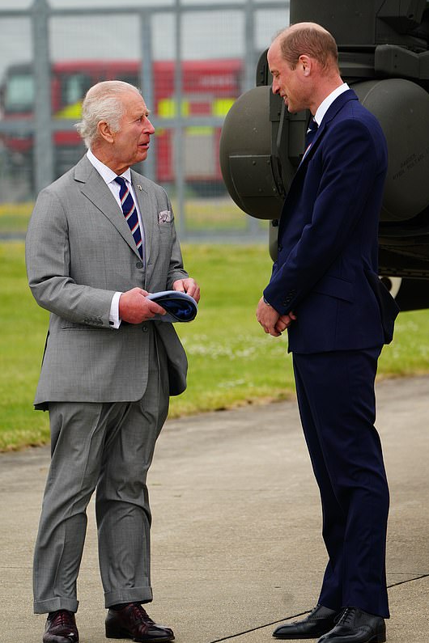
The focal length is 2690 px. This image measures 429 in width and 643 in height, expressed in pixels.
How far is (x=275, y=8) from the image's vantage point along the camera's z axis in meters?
46.3

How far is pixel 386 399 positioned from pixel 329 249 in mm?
12023

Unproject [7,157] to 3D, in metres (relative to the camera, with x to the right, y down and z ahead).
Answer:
(-3.64, -2.89, 47.23)

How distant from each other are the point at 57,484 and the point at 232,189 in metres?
2.53

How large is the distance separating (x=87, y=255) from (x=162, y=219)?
1.64ft

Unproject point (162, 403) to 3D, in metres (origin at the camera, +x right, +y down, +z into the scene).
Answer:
(-0.18, 0.29, 9.44)

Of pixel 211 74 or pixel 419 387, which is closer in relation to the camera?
pixel 419 387

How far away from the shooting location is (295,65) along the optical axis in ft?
28.5

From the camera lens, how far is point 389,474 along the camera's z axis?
585 inches

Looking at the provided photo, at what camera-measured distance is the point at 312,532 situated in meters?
12.2

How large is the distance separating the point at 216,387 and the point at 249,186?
1114 cm

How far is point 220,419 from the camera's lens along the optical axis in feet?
63.4

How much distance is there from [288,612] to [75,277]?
4.91 feet

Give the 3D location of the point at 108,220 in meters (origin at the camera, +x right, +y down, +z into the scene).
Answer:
(-0.36, -0.34, 9.12)

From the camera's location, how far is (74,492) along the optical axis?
8959 millimetres

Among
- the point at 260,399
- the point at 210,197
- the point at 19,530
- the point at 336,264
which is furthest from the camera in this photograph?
the point at 210,197

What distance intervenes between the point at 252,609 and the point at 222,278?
97.4ft

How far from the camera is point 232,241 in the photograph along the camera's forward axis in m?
46.5

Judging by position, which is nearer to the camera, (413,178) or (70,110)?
(413,178)

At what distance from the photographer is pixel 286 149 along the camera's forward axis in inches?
414

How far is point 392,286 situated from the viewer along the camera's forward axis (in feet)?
51.4

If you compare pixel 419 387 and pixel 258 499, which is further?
pixel 419 387

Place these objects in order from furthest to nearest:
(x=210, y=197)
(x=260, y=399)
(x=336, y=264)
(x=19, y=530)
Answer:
(x=210, y=197) > (x=260, y=399) > (x=19, y=530) > (x=336, y=264)
